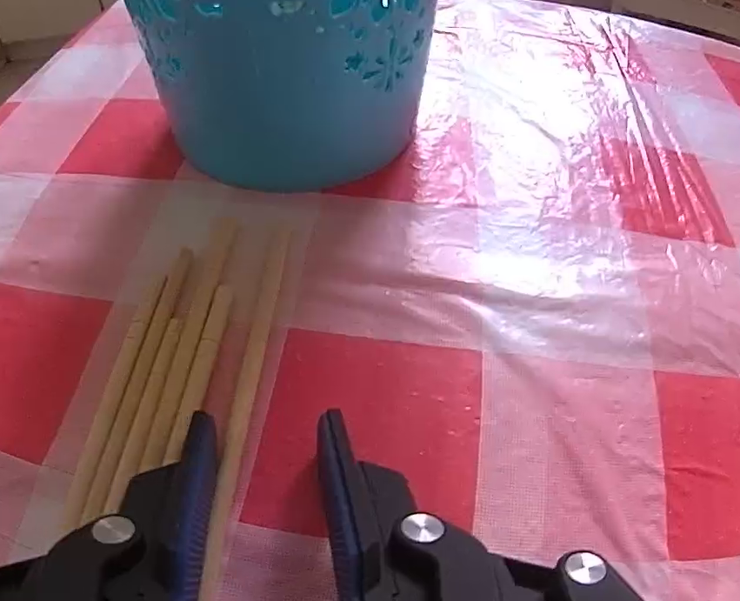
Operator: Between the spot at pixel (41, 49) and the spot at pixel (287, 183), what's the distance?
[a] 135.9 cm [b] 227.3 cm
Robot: a
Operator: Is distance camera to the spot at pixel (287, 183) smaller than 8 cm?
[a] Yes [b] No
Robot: b
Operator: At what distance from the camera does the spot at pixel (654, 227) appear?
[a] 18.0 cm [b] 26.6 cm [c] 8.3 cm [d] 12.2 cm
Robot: a
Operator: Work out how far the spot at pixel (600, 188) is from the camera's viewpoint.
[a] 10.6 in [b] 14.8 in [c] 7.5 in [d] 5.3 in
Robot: c
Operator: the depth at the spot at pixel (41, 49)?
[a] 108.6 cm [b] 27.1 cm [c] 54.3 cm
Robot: a
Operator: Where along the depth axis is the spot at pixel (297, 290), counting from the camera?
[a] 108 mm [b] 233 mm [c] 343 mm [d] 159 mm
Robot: d
